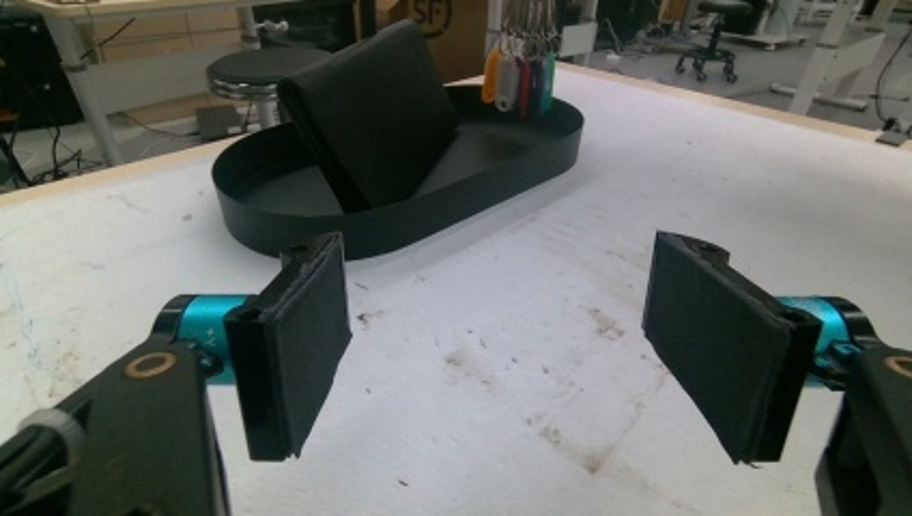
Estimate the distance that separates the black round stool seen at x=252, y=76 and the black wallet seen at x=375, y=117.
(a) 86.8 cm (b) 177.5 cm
a

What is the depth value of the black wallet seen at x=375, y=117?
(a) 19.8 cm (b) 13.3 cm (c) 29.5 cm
c

